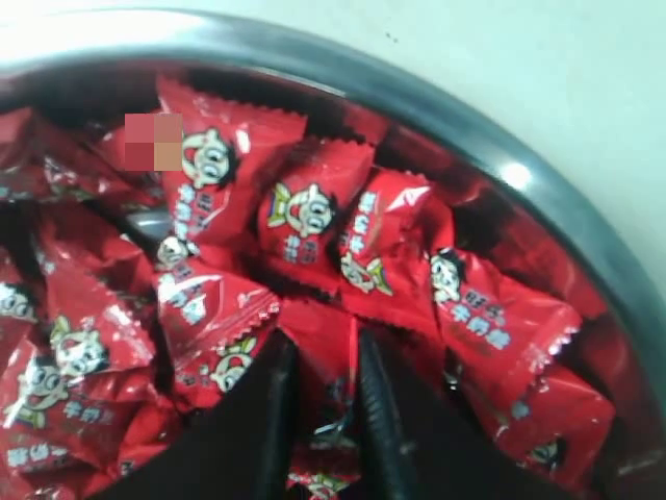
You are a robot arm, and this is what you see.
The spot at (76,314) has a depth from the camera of 4.7 in.
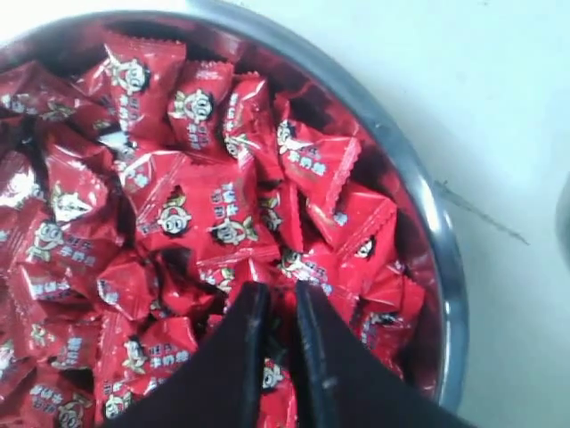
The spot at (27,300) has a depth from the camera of 7.1 in.
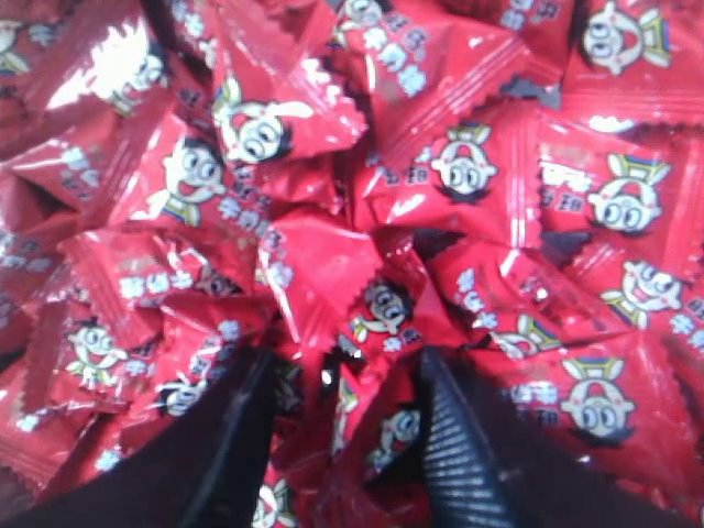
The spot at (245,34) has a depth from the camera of 3.7 in.
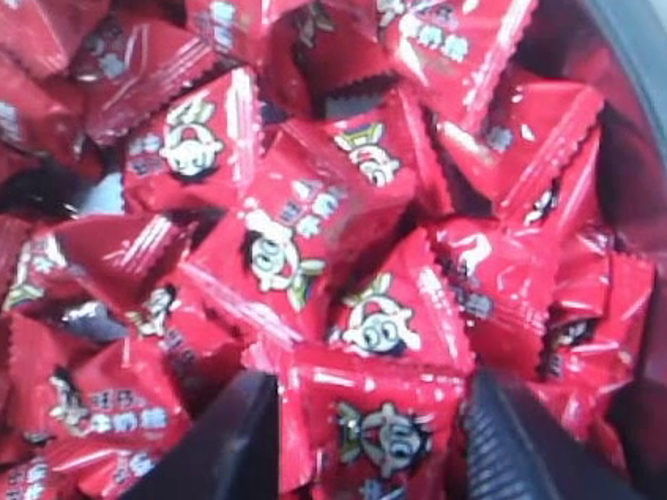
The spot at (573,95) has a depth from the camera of 5.4 in.
